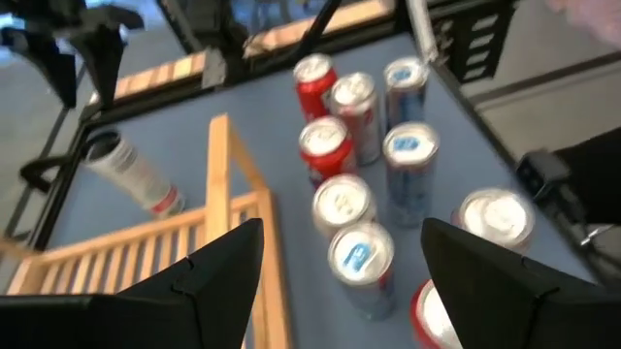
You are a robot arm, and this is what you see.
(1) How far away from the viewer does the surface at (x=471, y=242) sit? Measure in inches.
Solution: 3.3 in.
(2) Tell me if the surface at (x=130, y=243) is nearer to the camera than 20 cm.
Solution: No.
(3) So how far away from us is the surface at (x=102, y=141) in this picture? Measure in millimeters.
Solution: 403 mm.
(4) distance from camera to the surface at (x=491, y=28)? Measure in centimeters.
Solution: 70.7 cm.
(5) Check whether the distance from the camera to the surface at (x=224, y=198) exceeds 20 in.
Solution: No.
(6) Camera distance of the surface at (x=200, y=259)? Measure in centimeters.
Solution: 7.3 cm.
